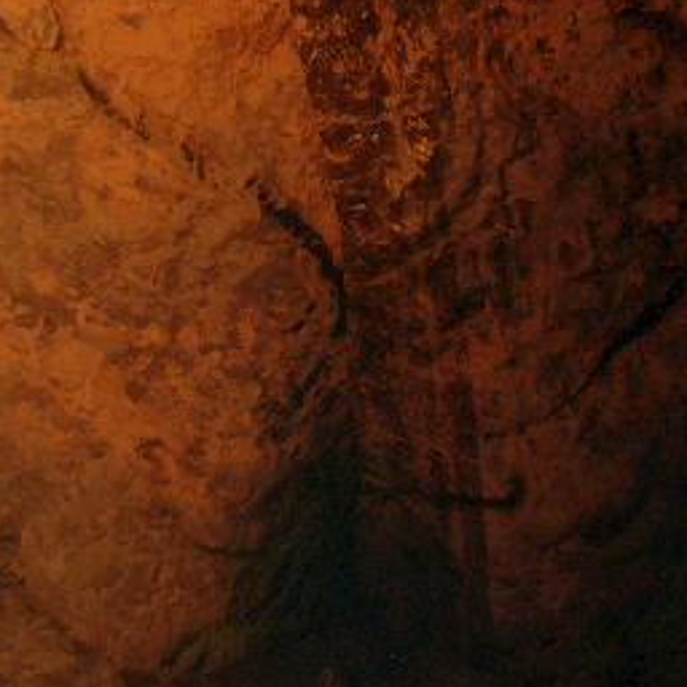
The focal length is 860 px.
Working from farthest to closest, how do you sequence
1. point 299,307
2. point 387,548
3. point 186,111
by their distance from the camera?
1. point 387,548
2. point 299,307
3. point 186,111

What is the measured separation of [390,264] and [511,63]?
86 cm

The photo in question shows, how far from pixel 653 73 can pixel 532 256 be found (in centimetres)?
79

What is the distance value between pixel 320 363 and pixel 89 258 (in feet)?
3.29

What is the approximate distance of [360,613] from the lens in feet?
14.1

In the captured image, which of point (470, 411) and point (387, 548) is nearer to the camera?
point (470, 411)

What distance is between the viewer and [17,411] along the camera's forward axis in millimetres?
3852

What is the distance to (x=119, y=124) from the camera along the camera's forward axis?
319cm

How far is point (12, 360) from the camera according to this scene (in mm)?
3782

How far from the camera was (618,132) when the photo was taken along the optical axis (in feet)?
9.80

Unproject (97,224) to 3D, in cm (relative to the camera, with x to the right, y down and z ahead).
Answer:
(-94, -49, 340)

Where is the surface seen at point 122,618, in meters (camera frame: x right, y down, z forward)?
(-0.87, 1.06, 3.71)

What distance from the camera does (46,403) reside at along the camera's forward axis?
377 centimetres

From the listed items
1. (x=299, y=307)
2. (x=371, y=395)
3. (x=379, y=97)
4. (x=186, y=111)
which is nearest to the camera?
(x=379, y=97)

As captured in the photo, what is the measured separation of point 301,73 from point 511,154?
2.63 ft

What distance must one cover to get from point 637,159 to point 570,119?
31cm

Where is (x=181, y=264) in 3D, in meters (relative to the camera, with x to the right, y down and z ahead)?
(-0.62, -0.33, 3.38)

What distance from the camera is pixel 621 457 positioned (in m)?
3.43

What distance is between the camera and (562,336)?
332 cm

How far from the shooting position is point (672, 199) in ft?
10.3

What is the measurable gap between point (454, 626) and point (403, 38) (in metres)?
2.49

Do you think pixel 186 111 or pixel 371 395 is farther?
pixel 371 395

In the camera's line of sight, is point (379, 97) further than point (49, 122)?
No
